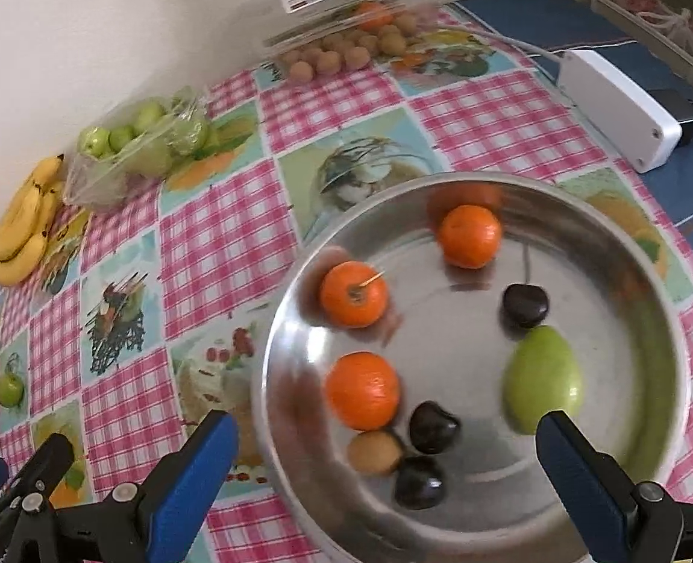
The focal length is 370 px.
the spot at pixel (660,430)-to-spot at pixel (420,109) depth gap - 158mm
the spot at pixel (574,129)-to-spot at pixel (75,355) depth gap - 49mm
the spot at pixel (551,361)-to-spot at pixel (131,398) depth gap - 97mm
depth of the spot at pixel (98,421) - 250mm
